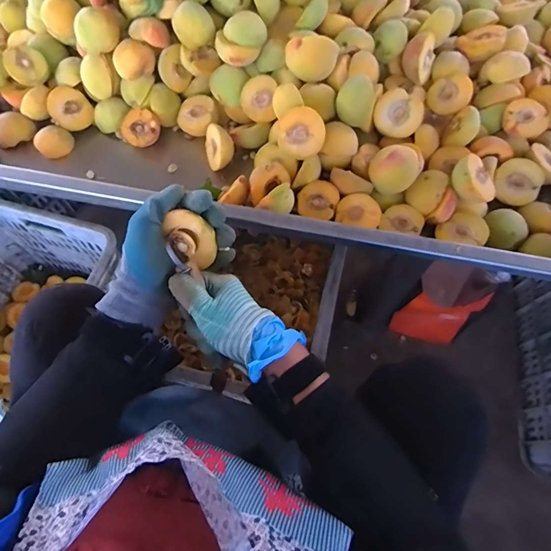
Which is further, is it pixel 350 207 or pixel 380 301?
pixel 380 301

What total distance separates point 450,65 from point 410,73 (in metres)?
0.066

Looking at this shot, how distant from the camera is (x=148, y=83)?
0.559m

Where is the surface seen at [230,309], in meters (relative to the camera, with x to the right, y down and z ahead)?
(-0.043, 0.033, 0.355)

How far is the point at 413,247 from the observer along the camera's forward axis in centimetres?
44.6

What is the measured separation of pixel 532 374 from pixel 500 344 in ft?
0.368

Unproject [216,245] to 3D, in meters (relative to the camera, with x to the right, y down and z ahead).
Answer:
(-0.061, -0.031, 0.387)

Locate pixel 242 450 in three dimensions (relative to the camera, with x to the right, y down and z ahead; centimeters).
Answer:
(-4.5, 23.4, 49.7)

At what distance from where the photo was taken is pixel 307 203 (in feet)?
1.647

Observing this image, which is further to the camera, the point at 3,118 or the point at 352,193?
the point at 3,118

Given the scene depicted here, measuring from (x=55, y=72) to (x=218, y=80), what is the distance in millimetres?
269

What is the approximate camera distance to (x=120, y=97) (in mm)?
583

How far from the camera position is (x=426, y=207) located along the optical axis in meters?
0.488

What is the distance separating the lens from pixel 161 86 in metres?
0.565

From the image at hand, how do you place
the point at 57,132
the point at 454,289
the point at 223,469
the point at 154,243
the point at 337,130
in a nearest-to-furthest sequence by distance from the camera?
the point at 223,469 → the point at 154,243 → the point at 337,130 → the point at 57,132 → the point at 454,289

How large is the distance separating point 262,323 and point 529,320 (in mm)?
726

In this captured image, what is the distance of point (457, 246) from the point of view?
447mm

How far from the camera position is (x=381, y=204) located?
1.652 ft

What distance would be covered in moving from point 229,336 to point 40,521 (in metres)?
0.190

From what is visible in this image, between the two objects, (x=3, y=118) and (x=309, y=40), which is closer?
(x=309, y=40)

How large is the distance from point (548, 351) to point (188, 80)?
32.96 inches

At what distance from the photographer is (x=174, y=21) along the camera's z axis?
0.513 meters

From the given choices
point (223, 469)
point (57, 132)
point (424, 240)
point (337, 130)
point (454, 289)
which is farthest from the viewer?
point (454, 289)
